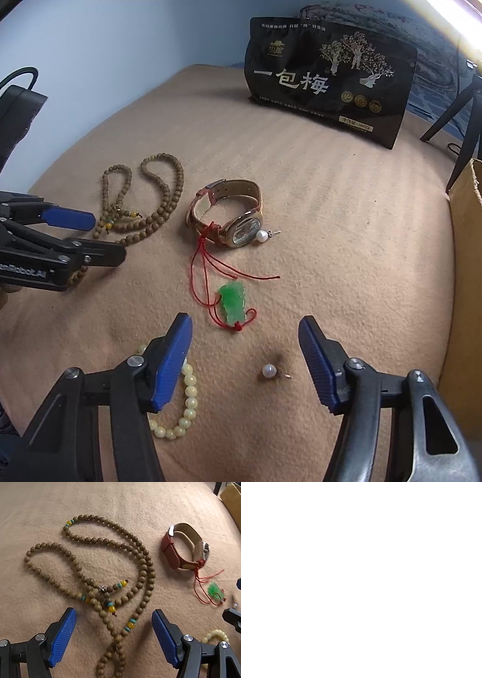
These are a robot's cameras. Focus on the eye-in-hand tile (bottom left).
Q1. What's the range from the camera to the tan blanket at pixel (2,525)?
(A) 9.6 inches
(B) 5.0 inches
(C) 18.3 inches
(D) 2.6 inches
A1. B

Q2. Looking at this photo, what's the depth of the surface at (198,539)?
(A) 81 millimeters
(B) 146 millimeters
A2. B

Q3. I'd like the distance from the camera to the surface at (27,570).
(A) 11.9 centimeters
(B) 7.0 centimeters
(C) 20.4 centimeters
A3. A

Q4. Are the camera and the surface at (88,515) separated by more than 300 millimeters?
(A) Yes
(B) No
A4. B

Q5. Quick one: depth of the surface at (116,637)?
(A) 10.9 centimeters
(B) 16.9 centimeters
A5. A

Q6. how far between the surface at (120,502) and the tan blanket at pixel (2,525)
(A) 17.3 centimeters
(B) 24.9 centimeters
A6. A

